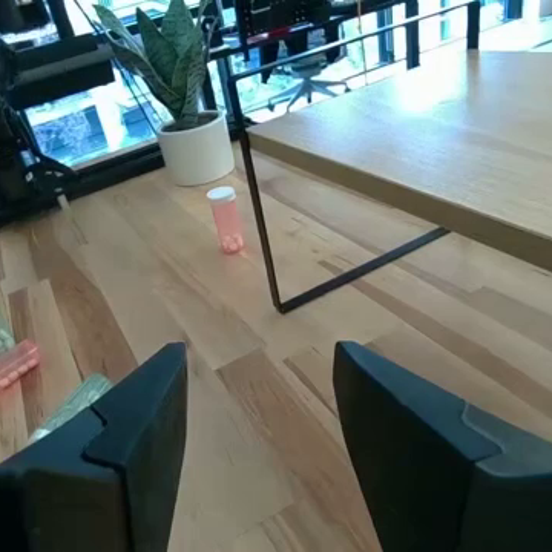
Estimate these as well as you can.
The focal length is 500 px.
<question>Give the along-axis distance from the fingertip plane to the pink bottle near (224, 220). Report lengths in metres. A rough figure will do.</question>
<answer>0.38</answer>
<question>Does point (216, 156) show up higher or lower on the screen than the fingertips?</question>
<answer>higher</answer>
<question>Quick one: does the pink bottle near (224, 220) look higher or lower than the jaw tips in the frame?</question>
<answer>higher</answer>
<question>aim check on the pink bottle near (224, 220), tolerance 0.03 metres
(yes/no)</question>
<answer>no</answer>
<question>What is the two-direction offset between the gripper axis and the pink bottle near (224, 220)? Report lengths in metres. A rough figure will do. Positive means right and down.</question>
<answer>(-0.01, 0.06)</answer>
